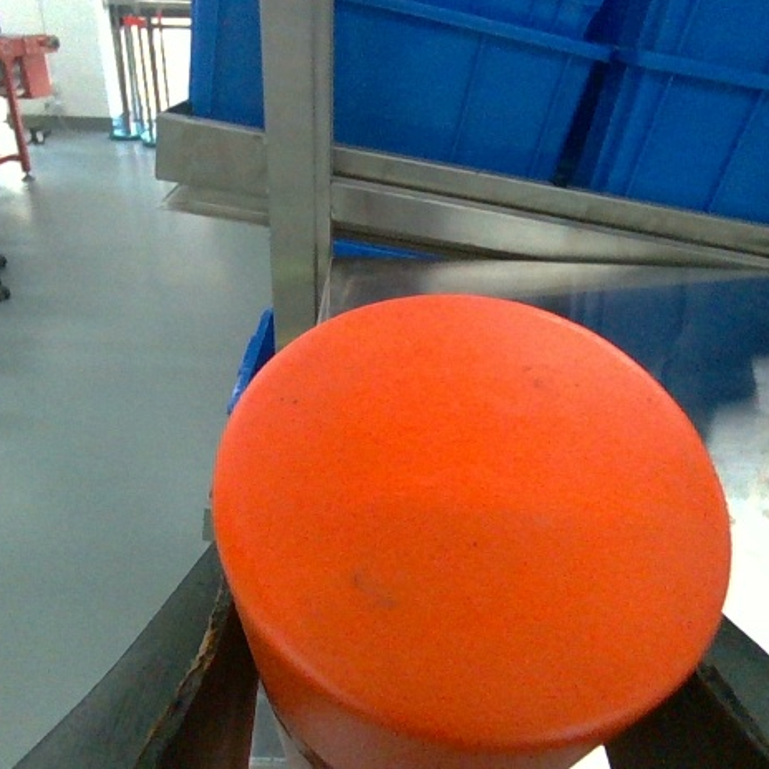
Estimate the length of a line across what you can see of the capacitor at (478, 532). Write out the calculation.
Physical size ≈ 4.8 cm
Edge pixels: (216, 532), (730, 532)
Size in pixels = 730 - 216 = 514 px
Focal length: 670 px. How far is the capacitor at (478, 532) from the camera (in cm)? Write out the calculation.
Depth = focal length · physical size / size in pixels = 670 · 4.8 / 514 = 6.3 cm
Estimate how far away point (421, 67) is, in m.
0.749
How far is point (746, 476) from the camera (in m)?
0.399
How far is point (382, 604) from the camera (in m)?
0.060
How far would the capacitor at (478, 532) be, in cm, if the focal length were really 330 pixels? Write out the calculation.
Depth = focal length · physical size / size in pixels = 330 · 4.8 / 514 = 3.1 cm
